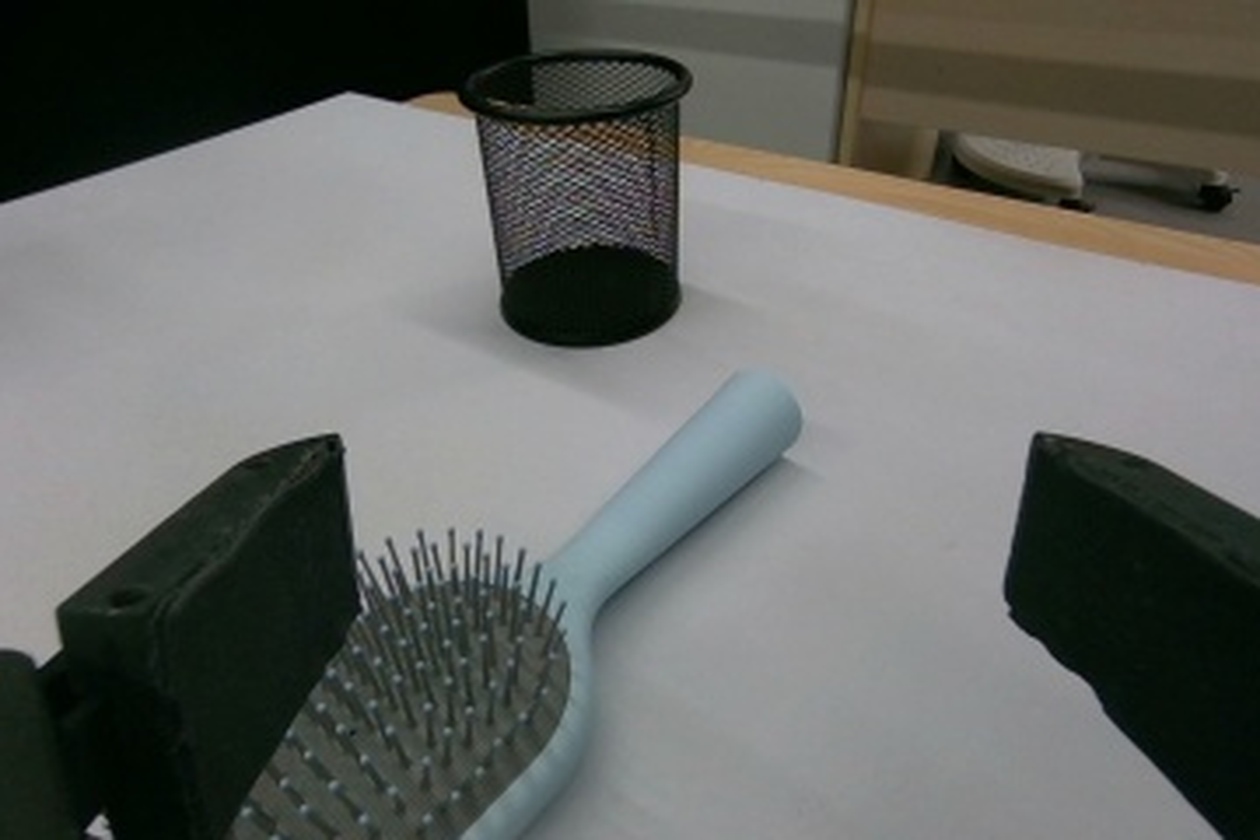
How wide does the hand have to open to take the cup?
0.075 meters
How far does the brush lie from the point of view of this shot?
0.163 meters
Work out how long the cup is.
0.127 meters
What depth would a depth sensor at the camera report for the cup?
0.296 meters
